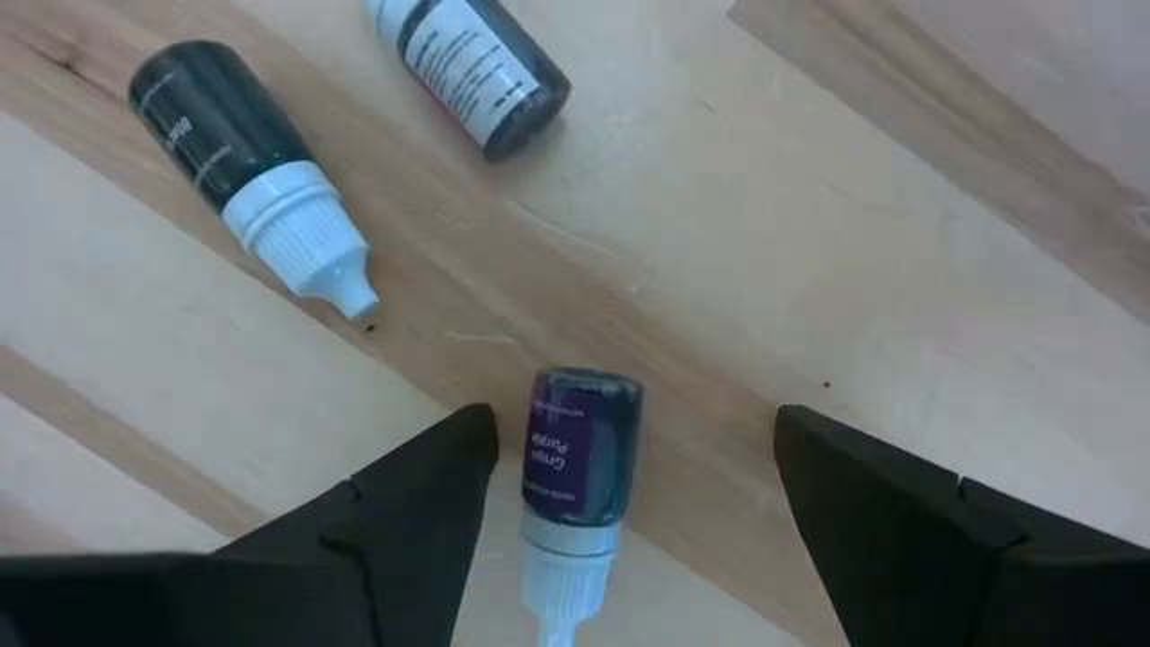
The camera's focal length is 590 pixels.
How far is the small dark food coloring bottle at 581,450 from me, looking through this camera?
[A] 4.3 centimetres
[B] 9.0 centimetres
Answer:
B
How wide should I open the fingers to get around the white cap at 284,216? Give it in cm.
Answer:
1.4 centimetres
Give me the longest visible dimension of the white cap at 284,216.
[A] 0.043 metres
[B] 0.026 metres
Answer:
B
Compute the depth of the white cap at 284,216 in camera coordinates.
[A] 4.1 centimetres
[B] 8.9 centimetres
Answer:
B
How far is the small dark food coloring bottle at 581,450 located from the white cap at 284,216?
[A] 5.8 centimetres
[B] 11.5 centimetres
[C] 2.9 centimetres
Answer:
A
